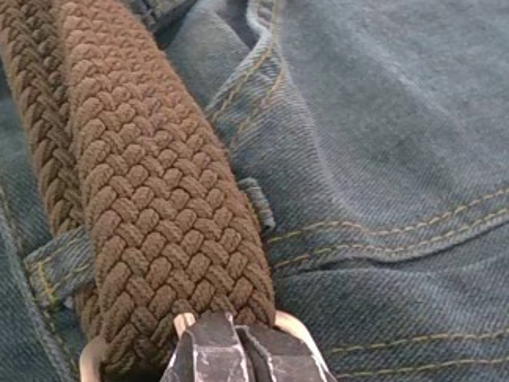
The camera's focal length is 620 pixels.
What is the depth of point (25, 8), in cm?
14.4
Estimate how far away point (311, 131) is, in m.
0.151
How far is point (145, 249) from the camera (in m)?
0.102
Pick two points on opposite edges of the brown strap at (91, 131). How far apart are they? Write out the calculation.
Physical size ≈ 3.5 cm
Endpoints: (31, 148), (194, 102)
Apparent size = √((194 - 31)² + (148 - 102)²) = 169 px
